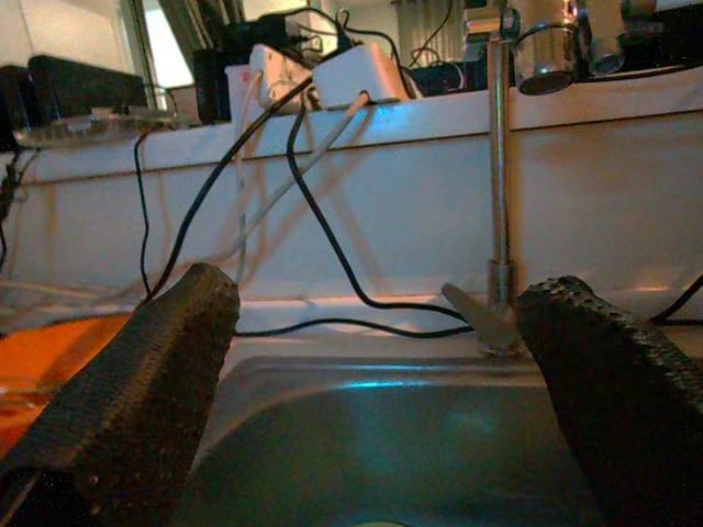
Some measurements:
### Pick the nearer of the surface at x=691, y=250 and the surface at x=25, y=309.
the surface at x=691, y=250

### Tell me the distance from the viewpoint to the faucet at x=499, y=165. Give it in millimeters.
roughly 360 millimetres

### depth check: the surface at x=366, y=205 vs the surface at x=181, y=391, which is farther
the surface at x=366, y=205

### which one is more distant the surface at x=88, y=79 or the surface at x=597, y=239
the surface at x=88, y=79

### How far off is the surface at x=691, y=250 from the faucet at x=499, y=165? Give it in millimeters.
roughly 205 millimetres

